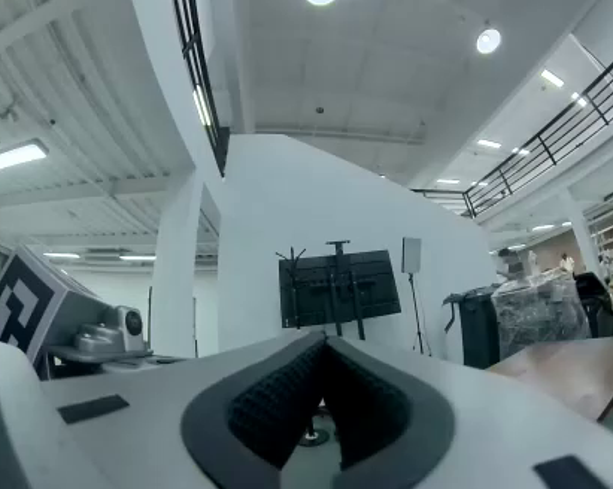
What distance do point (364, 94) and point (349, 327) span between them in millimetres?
5550

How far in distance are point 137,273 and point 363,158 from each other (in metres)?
7.34

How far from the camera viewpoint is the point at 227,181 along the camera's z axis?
281.0cm

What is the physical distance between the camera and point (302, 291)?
2214mm

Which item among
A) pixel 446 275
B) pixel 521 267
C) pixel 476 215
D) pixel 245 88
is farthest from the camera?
pixel 476 215

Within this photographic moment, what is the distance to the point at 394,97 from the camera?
4.94 m

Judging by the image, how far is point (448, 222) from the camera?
118.63 inches

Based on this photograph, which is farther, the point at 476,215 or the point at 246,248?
the point at 476,215

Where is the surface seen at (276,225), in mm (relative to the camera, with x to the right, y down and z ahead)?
(-356, -218, 2668)

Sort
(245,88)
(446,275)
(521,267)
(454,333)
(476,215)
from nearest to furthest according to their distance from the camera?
(521,267), (454,333), (446,275), (245,88), (476,215)

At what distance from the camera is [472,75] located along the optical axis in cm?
375.7

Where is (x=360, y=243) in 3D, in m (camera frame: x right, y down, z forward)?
(0.655, -0.005, 2.709)

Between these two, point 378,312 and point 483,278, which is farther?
point 483,278

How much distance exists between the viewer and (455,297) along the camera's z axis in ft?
6.81

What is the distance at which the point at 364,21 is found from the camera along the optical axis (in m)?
3.15

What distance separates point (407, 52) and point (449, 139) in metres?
2.88

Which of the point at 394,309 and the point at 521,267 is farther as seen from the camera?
the point at 394,309

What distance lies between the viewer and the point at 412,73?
416.7 centimetres

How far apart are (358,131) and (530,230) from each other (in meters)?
6.04

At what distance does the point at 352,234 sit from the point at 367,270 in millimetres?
591

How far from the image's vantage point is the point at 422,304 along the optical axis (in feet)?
8.34

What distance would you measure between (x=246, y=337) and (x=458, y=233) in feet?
10.52

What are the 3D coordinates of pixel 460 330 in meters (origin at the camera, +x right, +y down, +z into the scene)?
(1.596, 0.946, 2.014)
